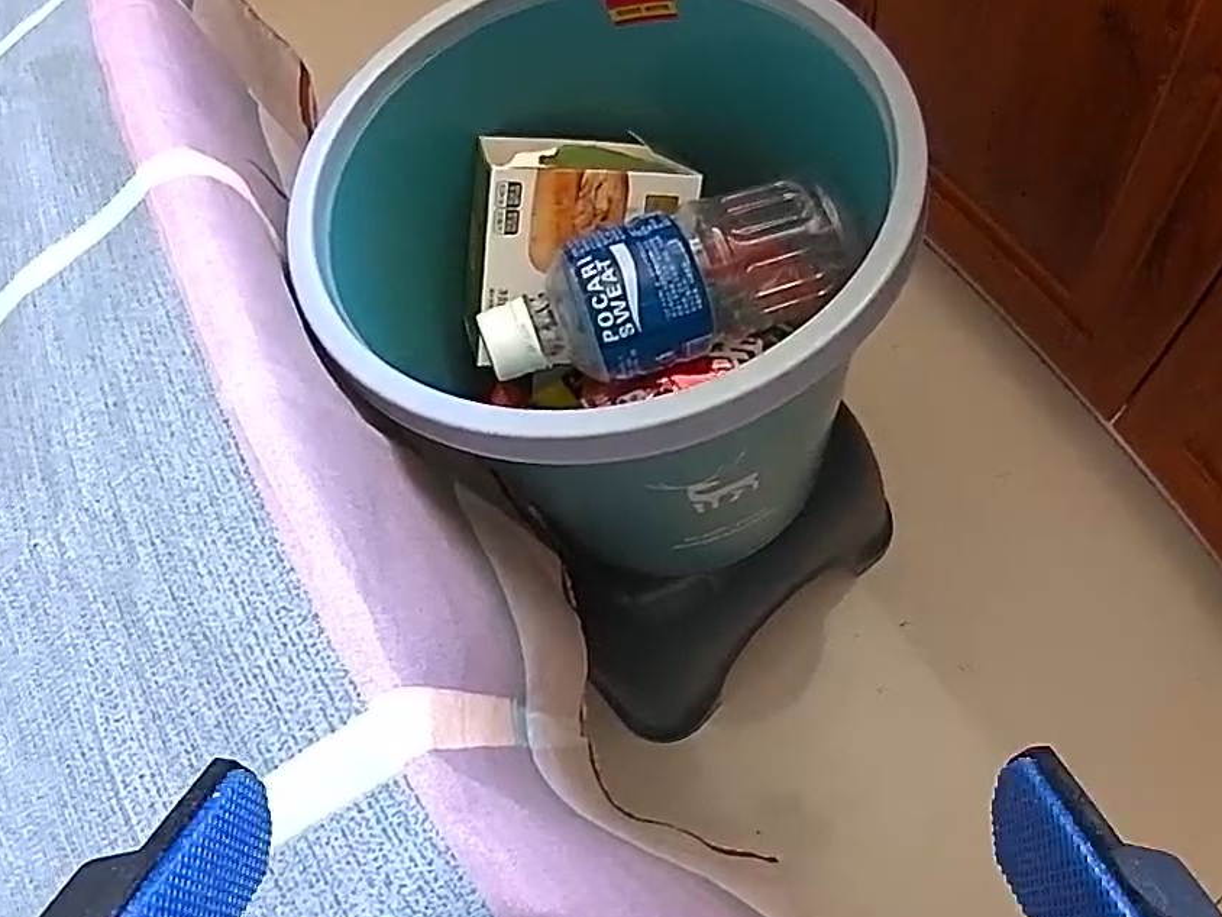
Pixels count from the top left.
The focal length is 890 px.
Q: How wide is the plastic bottle @ column 656, row 291, for grasping purposes (centimeters)? Just the number.
A: 6.0
Q: How long does the plastic bottle @ column 656, row 291 measure from end to end (centimeters)? Just the number.
A: 15.7
Q: How far is the teal bin @ column 760, row 83 located from the plastic bottle @ column 656, row 291 (centimeters)? Just the number.
A: 11.9
Q: Estimate depth: the plastic bottle @ column 656, row 291. [centimeters] Just the number.
A: 33.7
